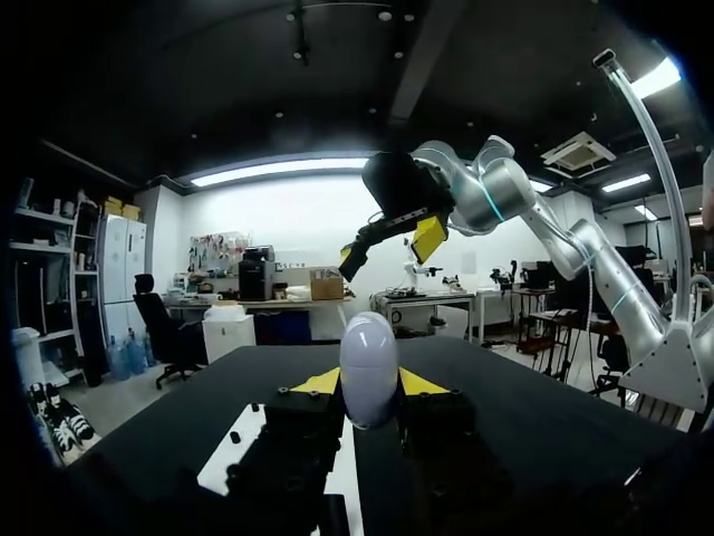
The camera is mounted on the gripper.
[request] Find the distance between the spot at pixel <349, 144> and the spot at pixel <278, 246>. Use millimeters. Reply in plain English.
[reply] Measured in 3D, the distance from the spot at pixel <349, 144> to the spot at pixel <278, 246> is 1699 mm.
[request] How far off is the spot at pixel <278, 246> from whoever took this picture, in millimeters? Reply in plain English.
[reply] The distance from the camera to the spot at pixel <278, 246> is 2962 mm.
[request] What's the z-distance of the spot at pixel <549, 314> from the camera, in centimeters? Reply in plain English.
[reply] Along the camera's viewing axis, the spot at pixel <549, 314> is 86.4 cm out.
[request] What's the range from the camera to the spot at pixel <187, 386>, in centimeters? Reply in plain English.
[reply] Measured from the camera, the spot at pixel <187, 386> is 31.3 cm away.
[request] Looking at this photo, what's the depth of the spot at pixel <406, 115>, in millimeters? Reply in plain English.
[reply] Relative to the camera, the spot at pixel <406, 115> sits at a depth of 2314 mm.
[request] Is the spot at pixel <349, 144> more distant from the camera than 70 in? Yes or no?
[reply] yes
